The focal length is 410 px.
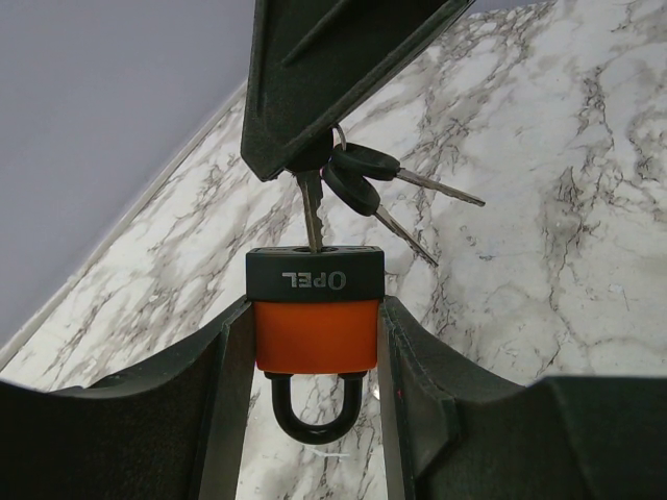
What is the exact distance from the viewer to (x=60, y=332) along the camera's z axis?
0.45 metres

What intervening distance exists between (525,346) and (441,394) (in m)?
0.22

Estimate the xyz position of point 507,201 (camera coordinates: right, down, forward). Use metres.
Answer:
(0.140, -0.045, 0.335)

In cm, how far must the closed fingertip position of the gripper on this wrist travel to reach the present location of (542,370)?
17.2

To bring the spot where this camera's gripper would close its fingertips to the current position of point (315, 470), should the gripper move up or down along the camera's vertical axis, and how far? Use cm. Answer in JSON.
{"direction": "down", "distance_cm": 11.9}

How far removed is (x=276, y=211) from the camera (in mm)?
439

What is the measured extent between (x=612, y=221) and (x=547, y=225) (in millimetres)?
42

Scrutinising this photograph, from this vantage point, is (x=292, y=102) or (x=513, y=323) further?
(x=513, y=323)

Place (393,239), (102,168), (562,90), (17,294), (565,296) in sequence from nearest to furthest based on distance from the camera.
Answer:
1. (565,296)
2. (393,239)
3. (562,90)
4. (17,294)
5. (102,168)

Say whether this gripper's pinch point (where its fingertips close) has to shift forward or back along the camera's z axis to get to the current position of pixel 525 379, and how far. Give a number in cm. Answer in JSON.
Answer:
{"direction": "forward", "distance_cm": 9.8}

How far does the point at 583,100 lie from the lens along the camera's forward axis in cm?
37.4

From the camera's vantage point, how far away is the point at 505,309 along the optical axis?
0.916 ft

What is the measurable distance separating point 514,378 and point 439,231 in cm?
13.5

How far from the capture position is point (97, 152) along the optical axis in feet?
1.76

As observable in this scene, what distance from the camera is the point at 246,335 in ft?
0.40

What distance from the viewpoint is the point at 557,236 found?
0.980ft

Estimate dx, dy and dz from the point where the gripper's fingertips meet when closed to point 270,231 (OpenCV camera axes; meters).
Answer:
(-0.062, -0.043, 0.273)

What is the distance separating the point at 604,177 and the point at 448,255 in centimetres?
13.5

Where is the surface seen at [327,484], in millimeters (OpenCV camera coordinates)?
(-6, 142, 251)

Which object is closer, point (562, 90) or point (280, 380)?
point (280, 380)

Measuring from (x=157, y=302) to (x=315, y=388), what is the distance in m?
0.21

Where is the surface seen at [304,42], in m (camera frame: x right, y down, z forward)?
(-0.010, -0.066, 0.125)

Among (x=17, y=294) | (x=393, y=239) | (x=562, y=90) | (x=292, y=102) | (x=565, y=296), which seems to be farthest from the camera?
(x=17, y=294)

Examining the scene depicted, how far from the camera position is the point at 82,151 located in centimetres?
52.2

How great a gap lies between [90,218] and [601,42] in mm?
641

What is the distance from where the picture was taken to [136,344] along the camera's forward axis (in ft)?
1.29

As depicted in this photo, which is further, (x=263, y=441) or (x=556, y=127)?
(x=556, y=127)
